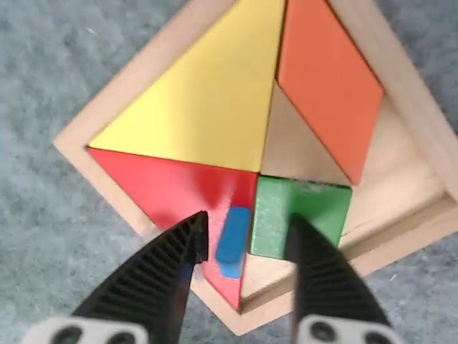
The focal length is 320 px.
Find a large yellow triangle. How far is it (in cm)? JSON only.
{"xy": [208, 94], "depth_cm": 11.4}
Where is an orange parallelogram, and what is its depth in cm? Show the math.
Position in the image: (325, 79)
Edges: (284, 16), (368, 145)
Size in pixels = √((368 - 284)² + (145 - 16)²) = 154 px
Actual size ≈ 5.1 cm
Depth = focal length · actual size / size in pixels = 320 · 5.1 / 154 = 10.6 cm
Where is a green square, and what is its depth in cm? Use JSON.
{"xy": [272, 221], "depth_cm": 12.7}
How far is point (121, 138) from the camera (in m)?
0.12
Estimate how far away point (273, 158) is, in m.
0.12
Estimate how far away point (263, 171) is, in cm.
12.2
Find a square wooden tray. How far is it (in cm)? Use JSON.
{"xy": [108, 107], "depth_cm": 12.2}
